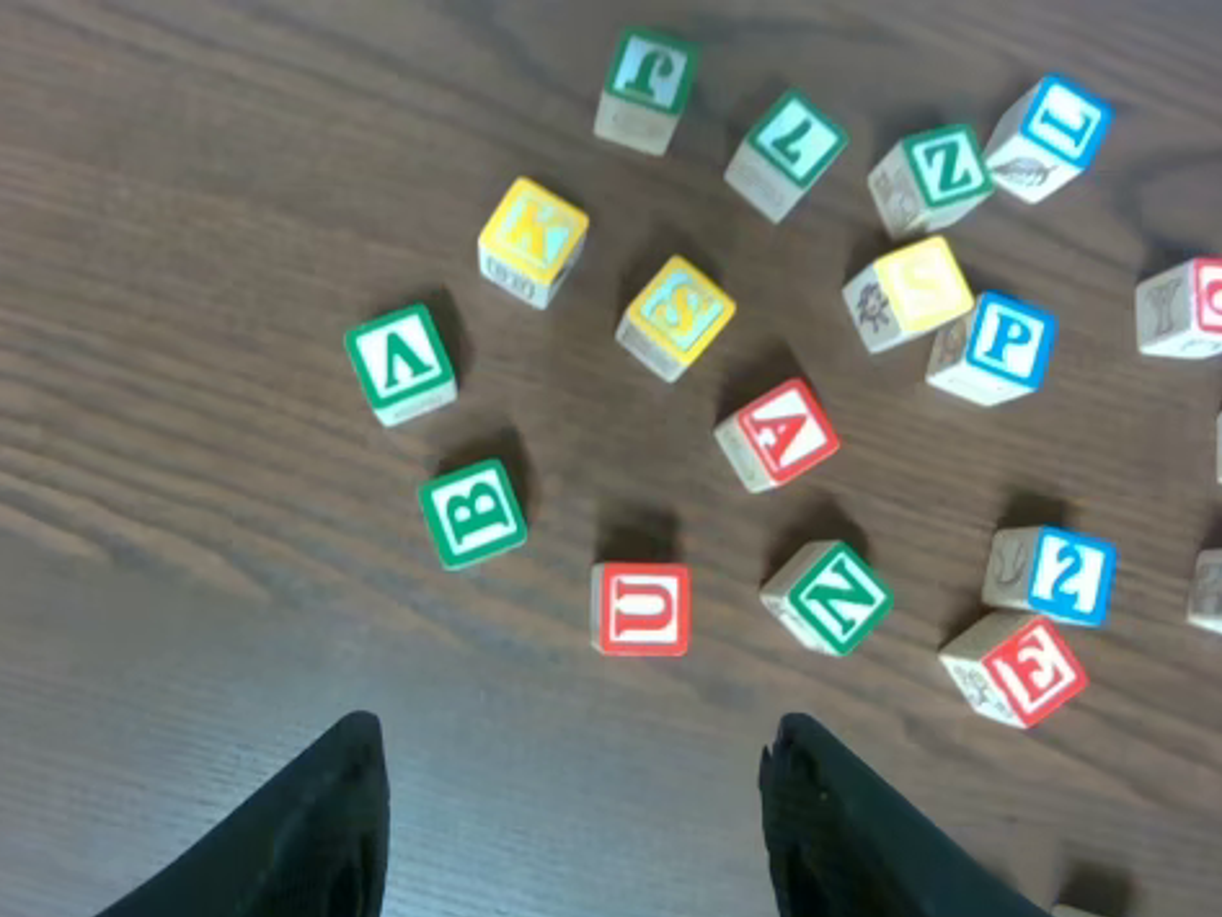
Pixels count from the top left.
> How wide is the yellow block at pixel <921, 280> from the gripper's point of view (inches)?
1.1
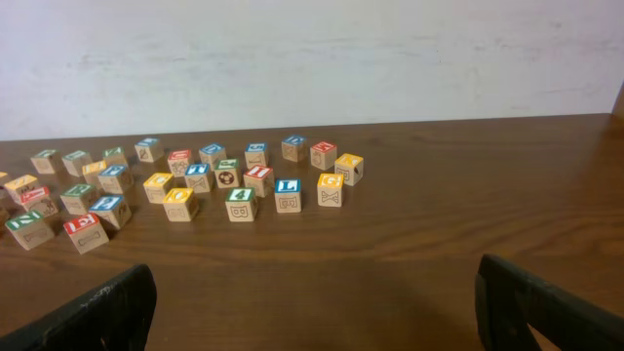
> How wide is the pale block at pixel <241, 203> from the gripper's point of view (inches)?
1.4
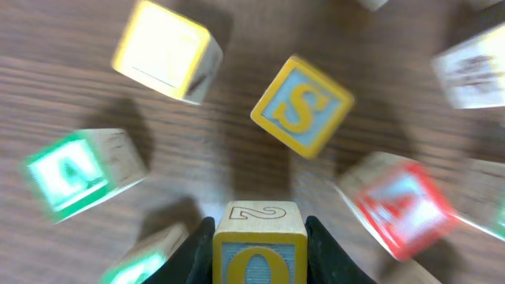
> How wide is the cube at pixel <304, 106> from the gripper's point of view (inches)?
1.2
